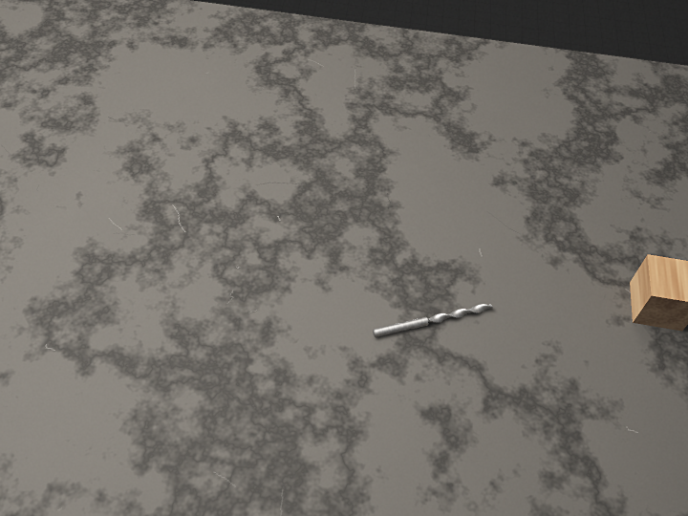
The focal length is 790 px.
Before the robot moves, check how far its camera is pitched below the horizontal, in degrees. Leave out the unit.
54

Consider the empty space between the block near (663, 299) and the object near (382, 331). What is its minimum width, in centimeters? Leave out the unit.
6.8

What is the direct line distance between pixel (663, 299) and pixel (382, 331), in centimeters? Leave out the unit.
12.9

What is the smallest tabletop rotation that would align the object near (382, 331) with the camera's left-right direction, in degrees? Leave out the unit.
17

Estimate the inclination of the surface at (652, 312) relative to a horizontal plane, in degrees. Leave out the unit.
90

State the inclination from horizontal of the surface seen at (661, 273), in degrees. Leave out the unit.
0

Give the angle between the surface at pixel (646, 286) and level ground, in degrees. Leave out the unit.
88

